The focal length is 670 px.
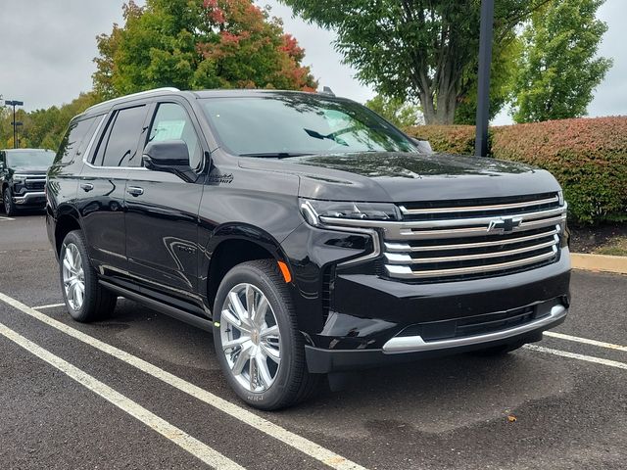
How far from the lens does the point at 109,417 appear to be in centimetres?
376

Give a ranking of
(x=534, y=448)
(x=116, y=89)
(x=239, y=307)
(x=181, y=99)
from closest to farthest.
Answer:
(x=534, y=448)
(x=239, y=307)
(x=181, y=99)
(x=116, y=89)

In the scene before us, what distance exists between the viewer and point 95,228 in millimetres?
5500

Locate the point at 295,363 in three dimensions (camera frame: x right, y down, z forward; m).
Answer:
(-0.09, 0.67, 3.49)

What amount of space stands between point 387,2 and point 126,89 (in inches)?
764

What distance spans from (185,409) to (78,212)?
8.50 feet

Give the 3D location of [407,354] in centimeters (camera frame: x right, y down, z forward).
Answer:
(46, 60, 333)

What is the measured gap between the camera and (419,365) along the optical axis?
4.59m

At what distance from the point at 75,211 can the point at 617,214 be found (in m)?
6.74

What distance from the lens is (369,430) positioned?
351cm

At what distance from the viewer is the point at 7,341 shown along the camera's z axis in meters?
5.42

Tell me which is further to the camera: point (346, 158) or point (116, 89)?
point (116, 89)

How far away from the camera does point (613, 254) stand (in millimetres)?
8188

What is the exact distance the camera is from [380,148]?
477 cm

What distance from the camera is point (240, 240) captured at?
12.8ft

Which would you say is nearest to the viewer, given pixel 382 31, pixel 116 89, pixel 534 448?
pixel 534 448

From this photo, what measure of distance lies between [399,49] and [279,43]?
17263 millimetres

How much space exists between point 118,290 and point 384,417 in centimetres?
265

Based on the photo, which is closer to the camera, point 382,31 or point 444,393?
point 444,393

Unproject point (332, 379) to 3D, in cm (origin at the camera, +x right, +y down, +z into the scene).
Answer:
(10, 74, 344)

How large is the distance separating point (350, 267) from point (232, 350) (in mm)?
1120

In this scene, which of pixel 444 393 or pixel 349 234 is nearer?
pixel 349 234

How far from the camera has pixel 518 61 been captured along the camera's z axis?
44625 mm
